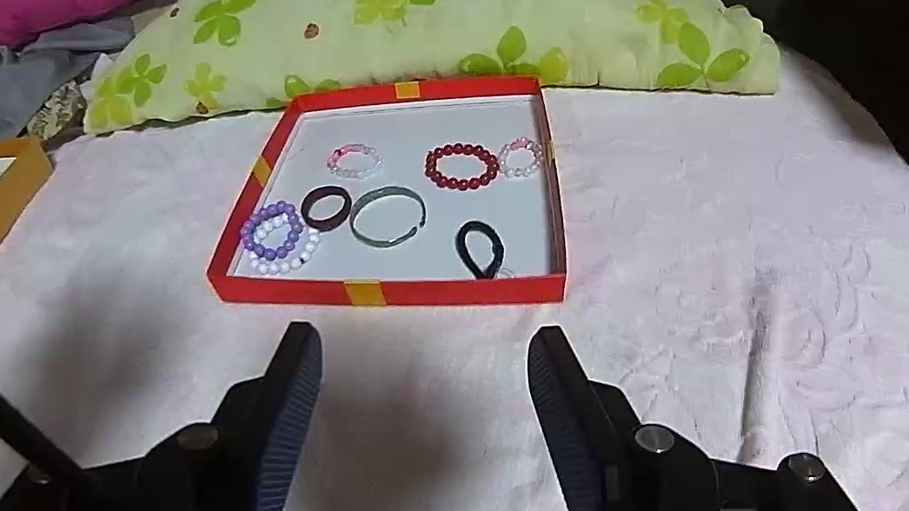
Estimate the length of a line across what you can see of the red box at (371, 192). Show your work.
True size ≈ 28.2 cm
Edge pixels: (240, 195), (558, 189)
Size in pixels = √((558 - 240)² + (195 - 189)²) = 318 px
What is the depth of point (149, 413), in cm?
33.0
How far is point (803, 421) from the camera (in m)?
0.256
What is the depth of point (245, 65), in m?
0.597
